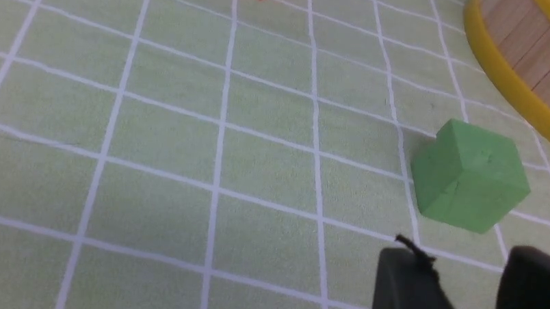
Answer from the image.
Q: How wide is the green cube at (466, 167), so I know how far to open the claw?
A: 5.3 cm
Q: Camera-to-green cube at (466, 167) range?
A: 27.0 cm
